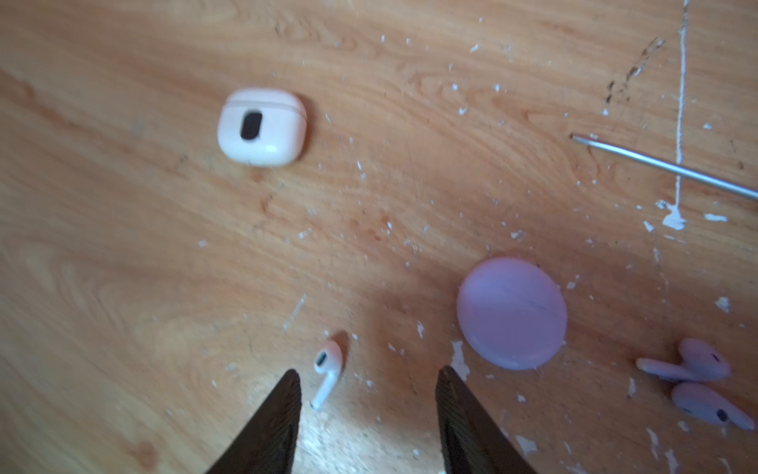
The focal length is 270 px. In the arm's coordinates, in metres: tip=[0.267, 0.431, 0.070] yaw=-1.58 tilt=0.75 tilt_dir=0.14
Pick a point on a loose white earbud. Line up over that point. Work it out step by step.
Loose white earbud: at (327, 371)
Where the gripper would land: (380, 355)
Gap right in the image ≈ -0.029 m
Gap up in the image ≈ -0.008 m
Image right, in the arm's axes = (cos(yaw), sin(yaw)) = (cos(-1.58), sin(-1.58)) = (-0.009, -1.000)
Image up, in the arm's axes = (-sin(yaw), cos(yaw)) = (1.000, -0.009)
Move = gap right × image right + gap up × image up = -0.029 × (-0.009, -1.000) + (-0.008) × (1.000, -0.009) = (-0.008, 0.029) m
Goal = tip + move = (0.267, 0.431) + (-0.008, 0.029) = (0.259, 0.460) m
Distance to move = √((-0.008)² + 0.029²) = 0.030 m
Lined up before moving (within 0.02 m)? 0.030 ≥ 0.02, so no
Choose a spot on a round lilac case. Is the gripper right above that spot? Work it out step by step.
Round lilac case: at (511, 314)
Where the gripper would land: (380, 355)
Gap right in the image ≈ 0.064 m
Gap up in the image ≈ 0.021 m
Image right, in the arm's axes = (cos(yaw), sin(yaw)) = (cos(-1.58), sin(-1.58)) = (-0.009, -1.000)
Image up, in the arm's axes = (-sin(yaw), cos(yaw)) = (1.000, -0.009)
Move = gap right × image right + gap up × image up = 0.064 × (-0.009, -1.000) + 0.021 × (1.000, -0.009) = (0.020, -0.064) m
Goal = tip + move = (0.267, 0.431) + (0.020, -0.064) = (0.287, 0.367) m
Distance to move = √(0.020² + (-0.064)²) = 0.067 m
Lined up (within 0.02 m)? 0.067 ≥ 0.02, so no
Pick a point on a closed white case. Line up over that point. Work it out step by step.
Closed white case: at (263, 127)
Where the gripper would land: (380, 355)
Gap right in the image ≈ -0.065 m
Gap up in the image ≈ 0.119 m
Image right, in the arm's axes = (cos(yaw), sin(yaw)) = (cos(-1.58), sin(-1.58)) = (-0.009, -1.000)
Image up, in the arm's axes = (-sin(yaw), cos(yaw)) = (1.000, -0.009)
Move = gap right × image right + gap up × image up = -0.065 × (-0.009, -1.000) + 0.119 × (1.000, -0.009) = (0.120, 0.064) m
Goal = tip + move = (0.267, 0.431) + (0.120, 0.064) = (0.387, 0.495) m
Distance to move = √(0.120² + 0.064²) = 0.136 m
Lined up before moving (within 0.02 m)? 0.136 ≥ 0.02, so no
